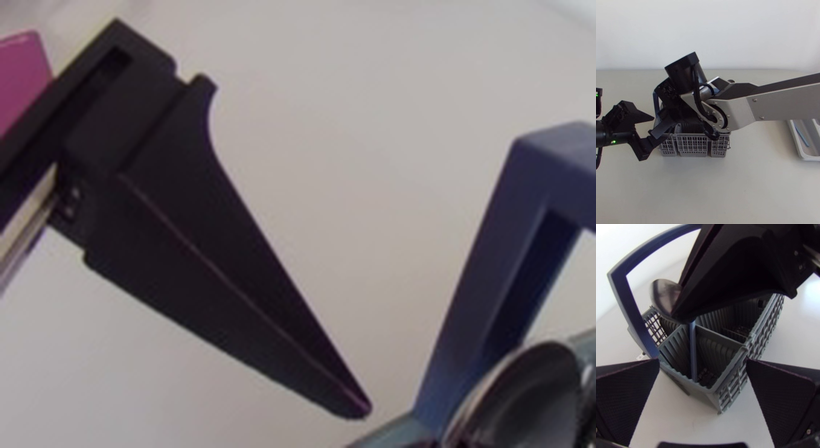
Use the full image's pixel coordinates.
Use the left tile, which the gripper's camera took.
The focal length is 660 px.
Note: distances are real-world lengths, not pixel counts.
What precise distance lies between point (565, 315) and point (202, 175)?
0.28m

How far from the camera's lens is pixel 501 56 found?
23.60 inches

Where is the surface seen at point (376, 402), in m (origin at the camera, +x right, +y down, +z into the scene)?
(0.035, 0.084, 0.302)

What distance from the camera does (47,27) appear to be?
2.153ft

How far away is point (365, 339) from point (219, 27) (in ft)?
1.36

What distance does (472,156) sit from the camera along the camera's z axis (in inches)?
18.29

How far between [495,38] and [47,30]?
18.41 inches

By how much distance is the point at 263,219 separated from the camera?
0.41 metres

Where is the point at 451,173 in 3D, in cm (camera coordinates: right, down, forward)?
(10.6, -3.6, 44.8)

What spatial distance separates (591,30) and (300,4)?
0.33m

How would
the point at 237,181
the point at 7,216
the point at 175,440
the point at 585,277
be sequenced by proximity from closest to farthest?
the point at 7,216, the point at 175,440, the point at 585,277, the point at 237,181

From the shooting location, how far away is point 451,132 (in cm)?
49.0

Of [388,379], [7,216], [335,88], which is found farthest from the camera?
[335,88]

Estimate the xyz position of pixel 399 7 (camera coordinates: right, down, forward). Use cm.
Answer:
(10.2, -23.7, 69.0)

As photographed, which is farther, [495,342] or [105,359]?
[105,359]

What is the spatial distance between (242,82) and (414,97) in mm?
143

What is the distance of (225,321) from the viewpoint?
13.9cm

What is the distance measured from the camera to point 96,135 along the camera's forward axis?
126 mm

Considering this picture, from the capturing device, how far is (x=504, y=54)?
60.4cm

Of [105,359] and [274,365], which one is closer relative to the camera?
[274,365]

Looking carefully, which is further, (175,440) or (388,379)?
(388,379)

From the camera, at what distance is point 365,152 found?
46.6cm

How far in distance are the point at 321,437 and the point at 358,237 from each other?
0.463 ft
